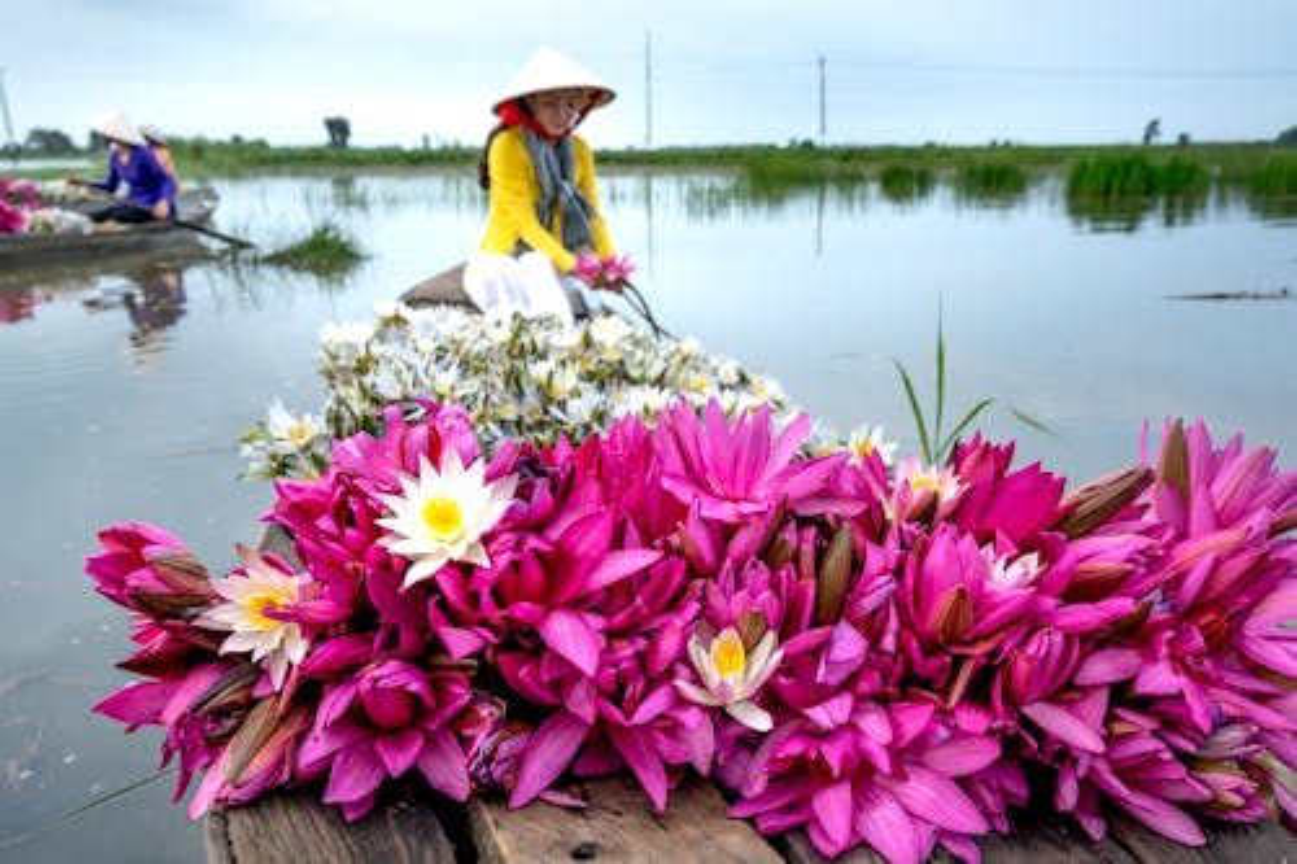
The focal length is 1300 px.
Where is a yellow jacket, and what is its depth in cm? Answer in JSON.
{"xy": [527, 195], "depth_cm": 478.9}
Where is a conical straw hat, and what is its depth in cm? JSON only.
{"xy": [551, 79], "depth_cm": 434.3}
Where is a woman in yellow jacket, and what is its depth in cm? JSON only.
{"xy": [543, 195], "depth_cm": 487.0}
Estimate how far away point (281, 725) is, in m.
1.98
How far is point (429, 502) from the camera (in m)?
1.99
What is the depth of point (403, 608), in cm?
198.8
